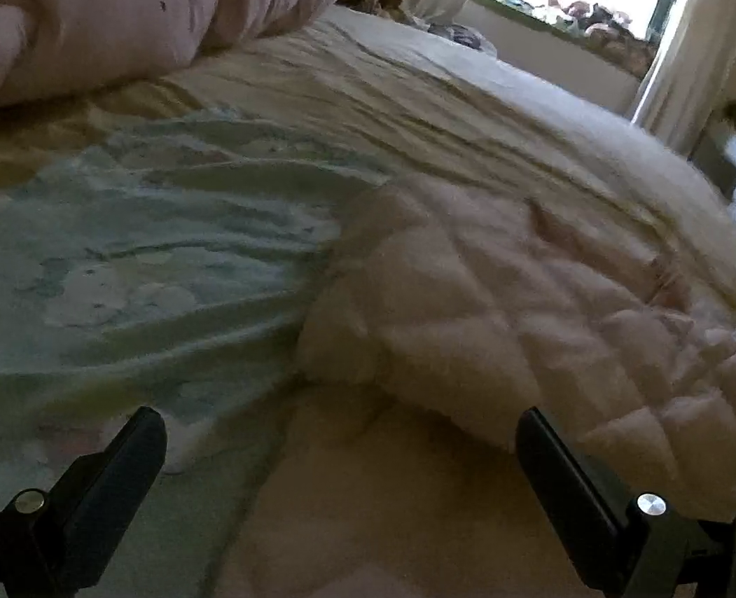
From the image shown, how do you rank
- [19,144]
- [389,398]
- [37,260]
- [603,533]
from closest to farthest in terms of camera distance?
[603,533] < [389,398] < [37,260] < [19,144]

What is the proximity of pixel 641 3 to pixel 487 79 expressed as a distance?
100.80 inches

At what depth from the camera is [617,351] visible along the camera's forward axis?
21.7 cm

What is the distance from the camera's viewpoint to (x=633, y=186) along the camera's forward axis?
2.399 feet

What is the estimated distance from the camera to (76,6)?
348mm

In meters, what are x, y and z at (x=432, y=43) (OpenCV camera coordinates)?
(0.223, -0.827, 1.223)

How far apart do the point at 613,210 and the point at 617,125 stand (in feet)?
2.820

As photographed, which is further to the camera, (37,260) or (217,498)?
(37,260)

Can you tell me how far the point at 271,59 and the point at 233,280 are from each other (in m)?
0.589

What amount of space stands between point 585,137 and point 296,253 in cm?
86.0

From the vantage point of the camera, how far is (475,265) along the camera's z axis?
238mm

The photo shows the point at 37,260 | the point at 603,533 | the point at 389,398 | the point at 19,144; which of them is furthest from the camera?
the point at 19,144

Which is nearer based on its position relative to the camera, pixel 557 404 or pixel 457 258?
pixel 557 404

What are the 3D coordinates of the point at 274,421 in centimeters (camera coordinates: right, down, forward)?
(-5.2, 6.9, 23.2)

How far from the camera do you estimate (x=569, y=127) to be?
900 mm

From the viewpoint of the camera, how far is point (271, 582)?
14.4 cm

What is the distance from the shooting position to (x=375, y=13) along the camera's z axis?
1.642 meters

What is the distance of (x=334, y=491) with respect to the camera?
187 mm

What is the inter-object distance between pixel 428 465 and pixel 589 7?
305.2 cm

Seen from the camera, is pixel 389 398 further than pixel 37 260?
No

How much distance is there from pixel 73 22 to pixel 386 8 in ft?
6.173

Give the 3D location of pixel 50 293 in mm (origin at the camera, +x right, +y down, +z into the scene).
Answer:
(-229, -3, 251)

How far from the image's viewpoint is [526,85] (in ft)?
3.806
